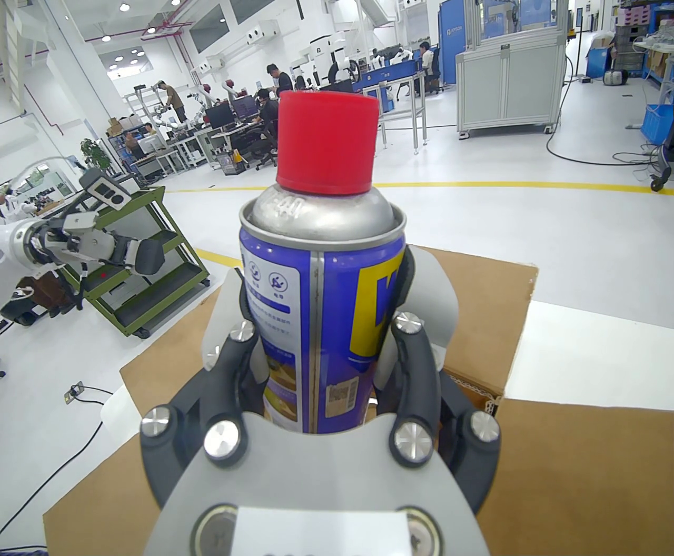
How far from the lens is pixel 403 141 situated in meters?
3.222

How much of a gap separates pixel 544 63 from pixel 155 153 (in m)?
5.417

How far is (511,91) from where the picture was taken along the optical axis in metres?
2.288

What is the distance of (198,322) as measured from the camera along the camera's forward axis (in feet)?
1.290

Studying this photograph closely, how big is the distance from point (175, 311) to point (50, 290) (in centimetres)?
144.5

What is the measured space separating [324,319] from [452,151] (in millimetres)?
3073

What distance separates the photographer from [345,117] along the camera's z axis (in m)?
0.071

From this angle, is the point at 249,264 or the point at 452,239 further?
the point at 452,239

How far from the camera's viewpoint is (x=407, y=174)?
8.111 feet

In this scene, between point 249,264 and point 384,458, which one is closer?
point 384,458

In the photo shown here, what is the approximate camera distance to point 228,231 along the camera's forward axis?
2.456 meters

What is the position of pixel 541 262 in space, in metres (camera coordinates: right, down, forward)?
(1.120, -0.017, 1.249)

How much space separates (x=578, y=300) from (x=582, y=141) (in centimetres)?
202.0

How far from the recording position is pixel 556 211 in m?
1.504

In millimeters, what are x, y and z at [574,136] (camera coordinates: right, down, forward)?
(2346, -1232, 2152)

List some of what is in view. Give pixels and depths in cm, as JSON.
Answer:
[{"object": "open cardboard box", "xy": [474, 296], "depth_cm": 24.4}, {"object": "red cap", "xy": [327, 143], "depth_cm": 7.3}]

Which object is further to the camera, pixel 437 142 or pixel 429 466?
pixel 437 142

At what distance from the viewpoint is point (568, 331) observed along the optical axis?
0.375 m
